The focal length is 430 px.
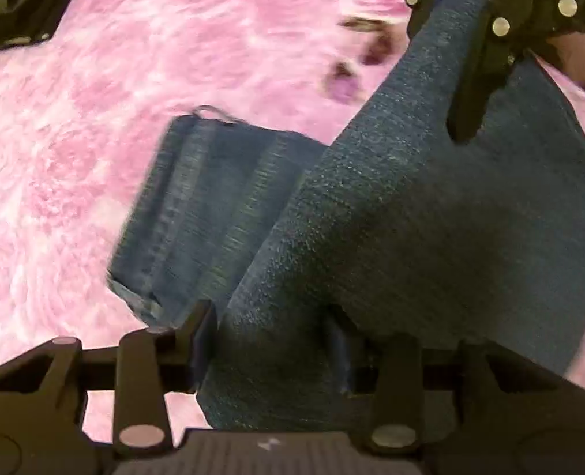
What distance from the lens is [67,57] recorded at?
18.39 inches

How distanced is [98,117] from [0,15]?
0.893 feet

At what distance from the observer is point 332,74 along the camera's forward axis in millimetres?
392

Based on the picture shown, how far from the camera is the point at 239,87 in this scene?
1.339 feet

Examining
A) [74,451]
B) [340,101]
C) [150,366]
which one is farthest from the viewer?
[340,101]

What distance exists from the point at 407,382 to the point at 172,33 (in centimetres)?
47.3

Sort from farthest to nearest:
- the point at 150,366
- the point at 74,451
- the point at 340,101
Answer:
the point at 340,101
the point at 150,366
the point at 74,451

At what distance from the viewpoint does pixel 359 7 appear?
15.92 inches

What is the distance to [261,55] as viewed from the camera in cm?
41.1

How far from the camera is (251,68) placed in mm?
410

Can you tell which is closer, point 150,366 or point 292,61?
point 150,366

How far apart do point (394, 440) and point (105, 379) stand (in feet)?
0.214

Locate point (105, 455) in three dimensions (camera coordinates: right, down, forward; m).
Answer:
(-0.029, 0.035, 0.057)

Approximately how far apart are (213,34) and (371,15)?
17.3cm

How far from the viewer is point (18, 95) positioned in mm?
470

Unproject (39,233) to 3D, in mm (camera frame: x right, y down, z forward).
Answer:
(-280, -2, 415)

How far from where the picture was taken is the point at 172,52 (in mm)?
433

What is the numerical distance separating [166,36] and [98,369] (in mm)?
450

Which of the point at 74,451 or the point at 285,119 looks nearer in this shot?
the point at 74,451

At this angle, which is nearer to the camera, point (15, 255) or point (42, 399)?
point (42, 399)

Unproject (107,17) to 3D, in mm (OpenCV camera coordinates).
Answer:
(-242, -287, 469)

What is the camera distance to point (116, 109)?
0.431 metres

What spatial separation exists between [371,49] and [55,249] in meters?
0.388
